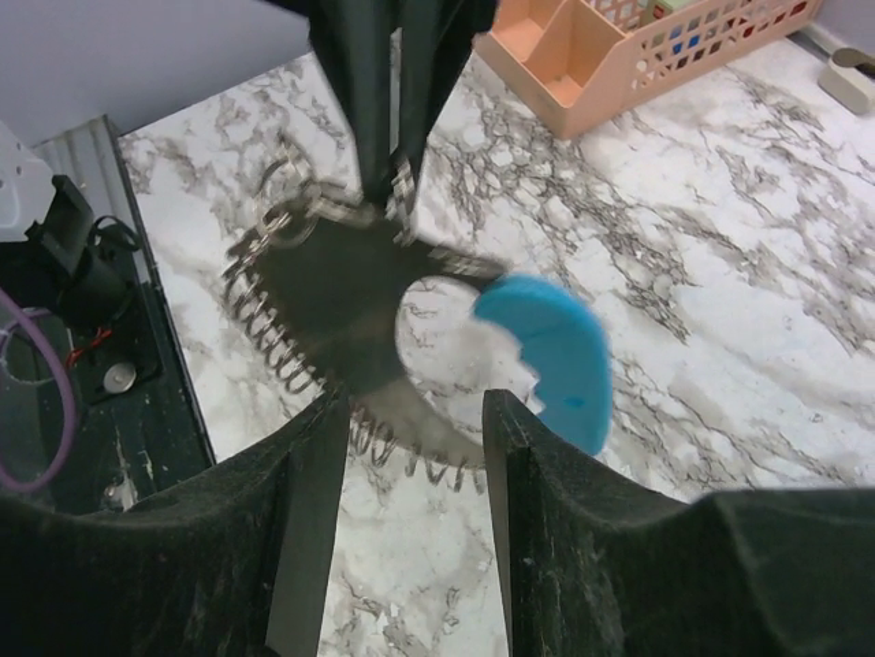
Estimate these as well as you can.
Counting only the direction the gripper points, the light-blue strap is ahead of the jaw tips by 14mm.
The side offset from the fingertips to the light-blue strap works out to 41mm to the right.
